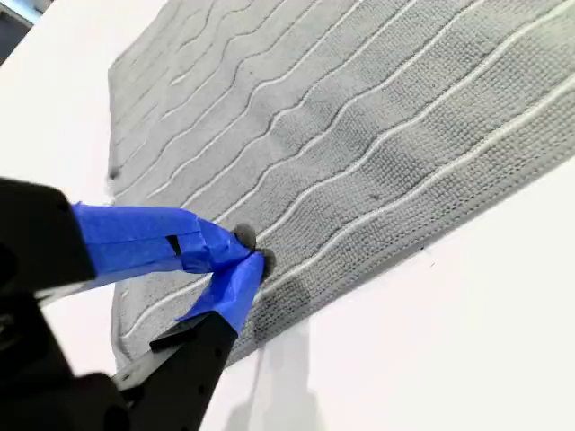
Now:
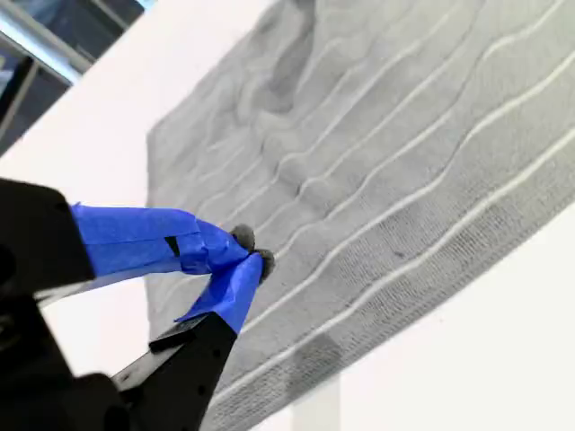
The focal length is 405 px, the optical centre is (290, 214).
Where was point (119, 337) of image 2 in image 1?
[90, 297]
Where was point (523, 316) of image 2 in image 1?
[515, 254]
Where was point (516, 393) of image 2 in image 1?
[506, 339]
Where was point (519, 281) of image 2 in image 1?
[511, 216]
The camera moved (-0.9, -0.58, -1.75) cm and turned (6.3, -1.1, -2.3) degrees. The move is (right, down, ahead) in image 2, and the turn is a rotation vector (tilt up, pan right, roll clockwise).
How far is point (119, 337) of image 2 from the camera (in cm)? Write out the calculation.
In image 1: (90, 297)
Lens distortion: small
Without the rotation = (90, 297) rotated by (-6.3, 1.1, 2.3) degrees = (90, 335)
Parallax in x = 90 − 119 = -29 px
Pixels from centre = 90 − 290 = -200 px
Depth = (focal length × move right − pixels from centre × move ahead) / parallax = (405 × (-0.9) − (-200) × (-1.75)) / (-29) = (-364.5 − 350) / (-29) = -714.5 / (-29) = 24.6 cm
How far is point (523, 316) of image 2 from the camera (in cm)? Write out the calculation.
In image 1: (515, 254)
Lens distortion: small
Without the rotation = (515, 254) rotated by (-6.3, 1.1, 2.3) degrees = (527, 310)
Parallax in y = 310 − 316 = -6 px, too small to triangulate
Depth by eye ≈ 12.6 cm
